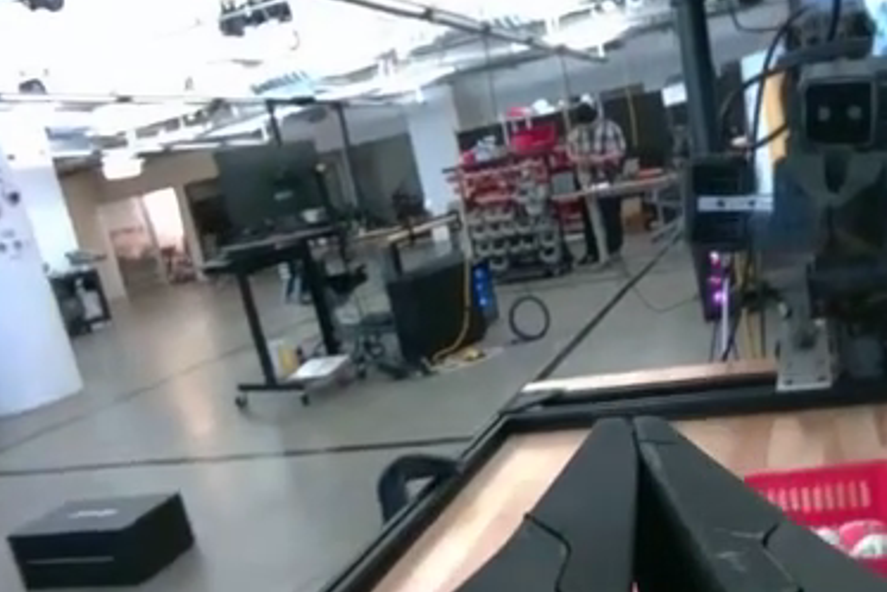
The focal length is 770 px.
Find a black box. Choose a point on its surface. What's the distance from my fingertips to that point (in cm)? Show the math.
Where the fingertips would meet: pixel (632, 448), depth ≈ 11.0 cm
Black box: pixel (108, 540), depth ≈ 255.5 cm
Ahead = object depth - fingertip depth = 255.5 - 11.0 = 244.5 cm
Right of the fingertips ≈ -152.5 cm
Down from the fingertips ≈ 74.0 cm
Distance = sqrt(ahead^2 + right^2 + down^2) = sqrt(244.5^2 + (-152.5)^2 + 74.0^2) = 297.5 cm
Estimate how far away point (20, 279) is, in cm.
480.1
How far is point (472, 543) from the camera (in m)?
0.593
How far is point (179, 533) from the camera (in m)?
2.728
